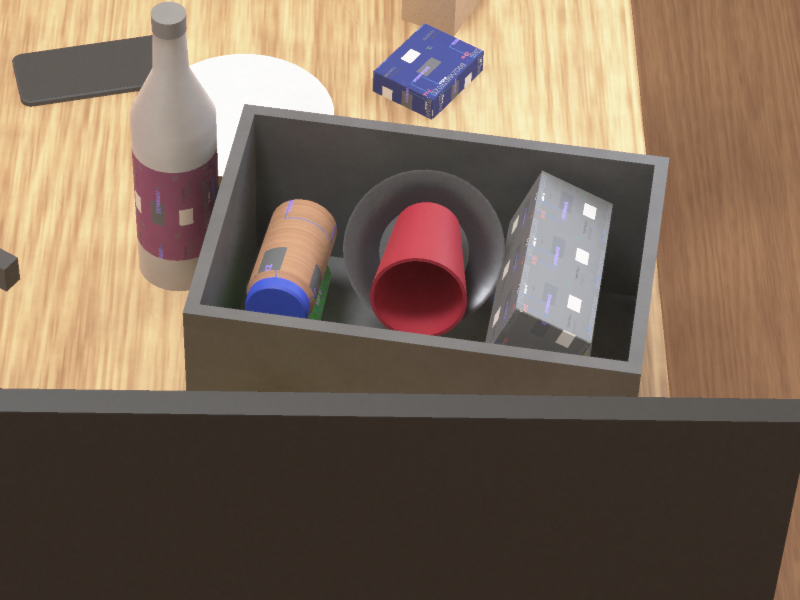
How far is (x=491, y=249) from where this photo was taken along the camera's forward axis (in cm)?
236.7

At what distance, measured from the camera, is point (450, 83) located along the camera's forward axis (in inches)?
104.75

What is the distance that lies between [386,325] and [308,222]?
0.153 meters

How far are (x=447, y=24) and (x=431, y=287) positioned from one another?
0.482 m

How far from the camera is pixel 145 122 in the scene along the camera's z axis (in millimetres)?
2360

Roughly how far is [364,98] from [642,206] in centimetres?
38.2

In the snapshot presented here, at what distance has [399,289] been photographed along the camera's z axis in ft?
7.639

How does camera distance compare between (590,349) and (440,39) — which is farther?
(440,39)

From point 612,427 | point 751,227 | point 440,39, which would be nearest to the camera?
point 612,427

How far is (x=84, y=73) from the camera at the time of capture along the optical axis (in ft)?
8.807

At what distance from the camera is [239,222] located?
240.8cm

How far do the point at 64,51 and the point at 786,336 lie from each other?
1167mm

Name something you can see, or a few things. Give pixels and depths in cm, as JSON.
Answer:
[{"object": "jar", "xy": [292, 260], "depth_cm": 235.1}, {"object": "phone", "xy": [83, 71], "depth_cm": 268.6}]

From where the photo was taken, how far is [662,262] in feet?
11.682

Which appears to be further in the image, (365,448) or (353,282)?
(353,282)

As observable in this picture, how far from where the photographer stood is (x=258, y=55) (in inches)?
105.76

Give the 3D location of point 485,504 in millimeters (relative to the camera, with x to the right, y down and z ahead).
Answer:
(57, 137, 1821)

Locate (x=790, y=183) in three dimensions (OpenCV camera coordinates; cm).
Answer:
(52.7, -15.7, 367.0)
